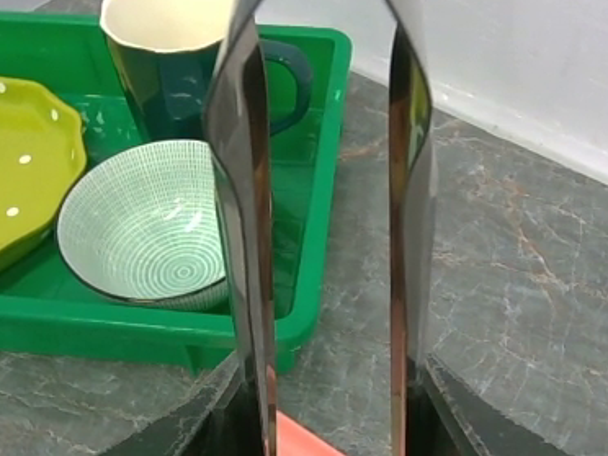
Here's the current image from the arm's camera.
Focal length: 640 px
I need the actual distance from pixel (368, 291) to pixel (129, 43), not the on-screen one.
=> A string stretched from pixel (368, 291) to pixel (129, 43) would measure 19.1cm.
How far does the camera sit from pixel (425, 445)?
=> Along the camera's viewing axis, pixel (425, 445) is 11.7cm out.
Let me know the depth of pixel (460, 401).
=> The range from the camera to pixel (460, 401) is 10.6cm.
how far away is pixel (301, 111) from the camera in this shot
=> Pixel (301, 111) is at a depth of 37.8cm.
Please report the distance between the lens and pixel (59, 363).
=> From the viewpoint of this photo, pixel (59, 363) is 35.1cm away.
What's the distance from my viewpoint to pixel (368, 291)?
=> The estimated depth of pixel (368, 291) from the camera is 37.5cm.
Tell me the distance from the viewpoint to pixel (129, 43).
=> Pixel (129, 43) is at a depth of 35.8cm.
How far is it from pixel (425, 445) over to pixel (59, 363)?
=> Straight-line distance, pixel (425, 445) to pixel (59, 363): 28.3cm.
